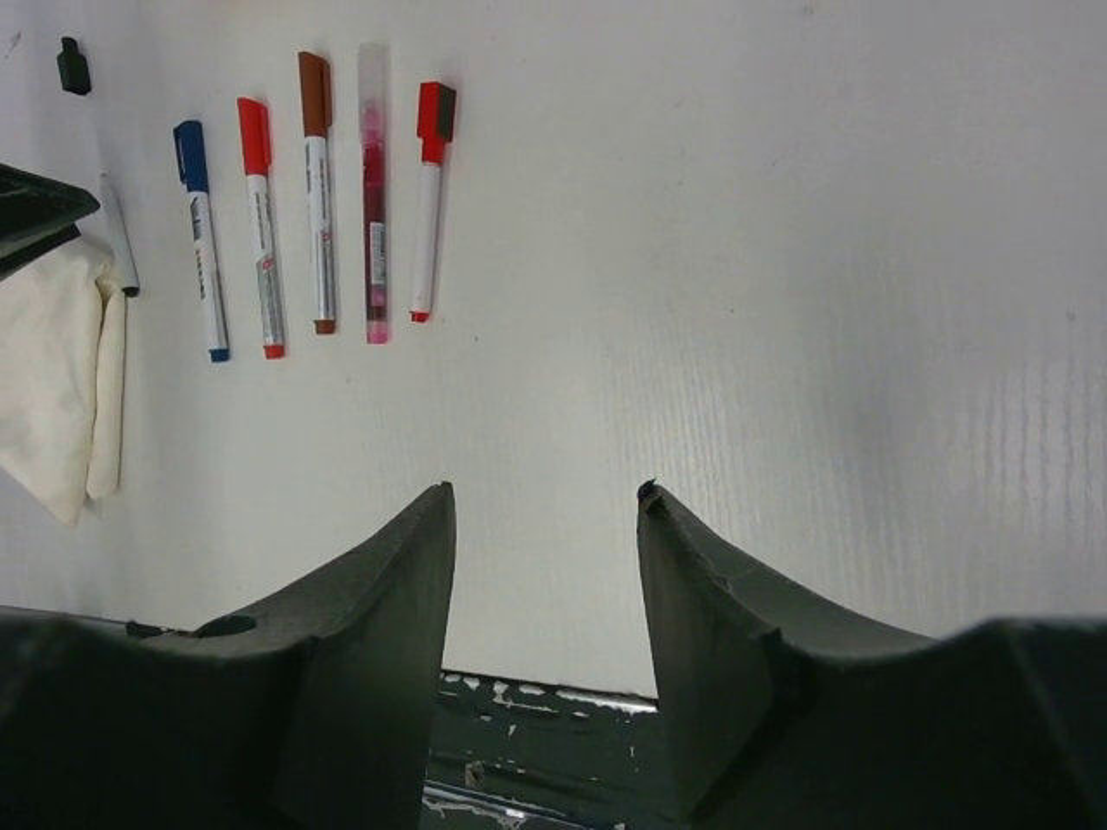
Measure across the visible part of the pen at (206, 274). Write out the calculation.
Real size ≈ 13.9 cm
Edge pixels: (186, 122), (218, 362)
Apparent size = √((218 - 186)² + (362 - 122)²) = 242 px
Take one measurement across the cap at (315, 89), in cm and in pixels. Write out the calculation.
Real size ≈ 3.9 cm
Edge pixels: (313, 55), (319, 136)
Apparent size = √((319 - 313)² + (136 - 55)²) = 81 px
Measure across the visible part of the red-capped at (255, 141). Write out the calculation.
Real size ≈ 3.9 cm
Edge pixels: (251, 99), (259, 173)
Apparent size = √((259 - 251)² + (173 - 99)²) = 74 px
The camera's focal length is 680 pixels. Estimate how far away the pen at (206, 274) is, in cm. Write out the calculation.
Distance from the camera = focal length · real size / apparent size = 680 · 13.9 / 242 = 39.1 cm
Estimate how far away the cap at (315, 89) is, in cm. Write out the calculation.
Distance from the camera = focal length · real size / apparent size = 680 · 3.9 / 81 = 32.7 cm
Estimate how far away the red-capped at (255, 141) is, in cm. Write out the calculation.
Distance from the camera = focal length · real size / apparent size = 680 · 3.9 / 74 = 35.8 cm
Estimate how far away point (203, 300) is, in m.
0.391
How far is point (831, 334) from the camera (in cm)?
23.5
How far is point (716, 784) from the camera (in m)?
0.078
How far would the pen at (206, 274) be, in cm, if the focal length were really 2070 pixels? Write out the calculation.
Distance from the camera = focal length · real size / apparent size = 2070 · 13.9 / 242 = 118.9 cm
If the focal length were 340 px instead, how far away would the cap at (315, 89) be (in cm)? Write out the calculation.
Distance from the camera = focal length · real size / apparent size = 340 · 3.9 / 81 = 16.4 cm
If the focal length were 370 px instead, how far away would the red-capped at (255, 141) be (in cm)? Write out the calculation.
Distance from the camera = focal length · real size / apparent size = 370 · 3.9 / 74 = 19.5 cm
